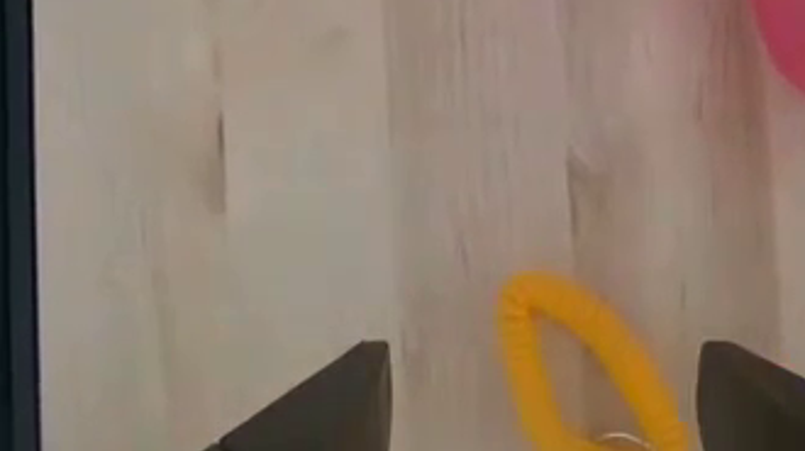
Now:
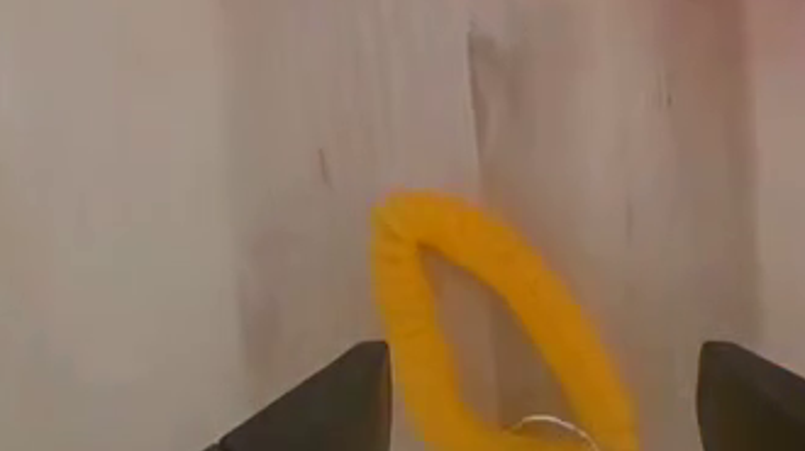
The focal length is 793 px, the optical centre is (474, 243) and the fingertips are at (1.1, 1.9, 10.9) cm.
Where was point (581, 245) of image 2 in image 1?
[648, 310]
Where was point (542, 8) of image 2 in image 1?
[621, 143]
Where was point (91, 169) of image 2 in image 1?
[302, 254]
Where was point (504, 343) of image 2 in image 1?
[591, 380]
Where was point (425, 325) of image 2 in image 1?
[533, 366]
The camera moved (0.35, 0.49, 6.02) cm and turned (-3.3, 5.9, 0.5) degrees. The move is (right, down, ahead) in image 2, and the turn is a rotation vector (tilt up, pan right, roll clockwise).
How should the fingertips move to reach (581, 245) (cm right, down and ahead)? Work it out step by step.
In image 1: (648, 310)
Lens distortion: small
Without the rotation = (648, 310) rotated by (3.3, -5.9, -0.5) degrees = (564, 262)
Disparity in x = 564 - 581 = -17 px
Pixels from centre = 564 - 474 = 90 px
Depth = (focal length * move right - pixels from centre * move ahead) / disparity = (793 * 0.35 - 90 * 6.02) / (-17) = (277.55 - 541.8) / (-17) = -264.25 / (-17) = 15.5 cm
Right of the camera = (x - centre x) * depth / focal length = (581 - 474) * 15.5 / 793 = 2.1 cm
Down from the camera = (y - centre y) * depth / focal length = (245 - 243) * 15.5 / 793 = 0.0 cm
From the fingertips = (right, down, depth) - fingertips = (2.1, 0.0, 15.5) - (1.1, 1.9, 10.9) = (1.0, -1.9, 4.6) cm
Would closing now pinch that exact spot? no
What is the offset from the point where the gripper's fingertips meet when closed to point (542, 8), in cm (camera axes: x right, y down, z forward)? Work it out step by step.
In image 1: (621, 143)
Lens distortion: small
Without the rotation = (621, 143) rotated by (3.3, -5.9, -0.5) degrees = (538, 97)
Disparity in y = 97 - 8 = 89 px
Pixels from centre = 97 - 243 = -146 px
Depth = (focal length * move down - pixels from centre * move ahead) / disparity = (793 * 0.49 - (-146) * 6.02) / 89 = (388.57 - (-878.92)) / 89 = 1267.49 / 89 = 14.2 cm
Right of the camera = (x - centre x) * depth / focal length = (542 - 474) * 14.2 / 793 = 1.2 cm
Down from the camera = (y - centre y) * depth / focal length = (8 - 243) * 14.2 / 793 = -4.2 cm
From the fingertips = (right, down, depth) - fingertips = (1.2, -4.2, 14.2) - (1.1, 1.9, 10.9) = (0.1, -6.1, 3.3) cm
Would closing now pinch that exact spot? no
